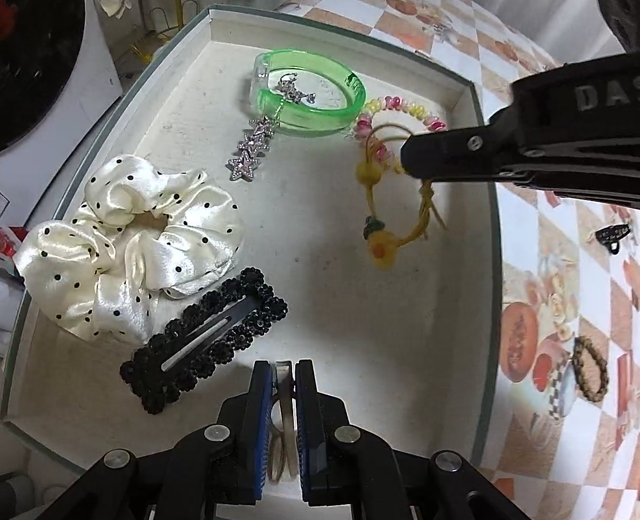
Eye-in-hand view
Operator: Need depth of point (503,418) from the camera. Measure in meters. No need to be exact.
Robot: 0.16
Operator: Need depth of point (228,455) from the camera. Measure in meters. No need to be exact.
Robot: 0.07
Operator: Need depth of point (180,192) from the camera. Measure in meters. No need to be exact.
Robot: 0.13
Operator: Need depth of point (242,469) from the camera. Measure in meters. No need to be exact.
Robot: 0.06
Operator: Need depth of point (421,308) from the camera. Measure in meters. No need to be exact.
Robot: 0.17
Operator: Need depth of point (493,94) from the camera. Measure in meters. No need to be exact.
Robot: 0.28
